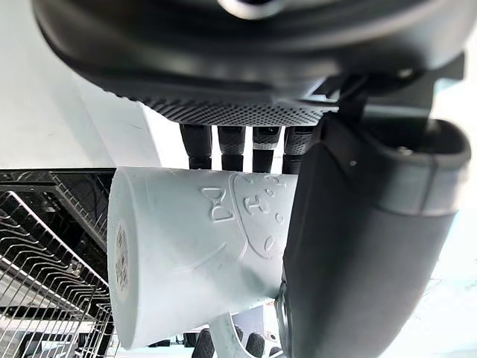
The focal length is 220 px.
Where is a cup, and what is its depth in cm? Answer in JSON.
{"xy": [197, 236], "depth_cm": 7.7}
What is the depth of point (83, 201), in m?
0.27
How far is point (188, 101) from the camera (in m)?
0.07
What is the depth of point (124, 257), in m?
0.08
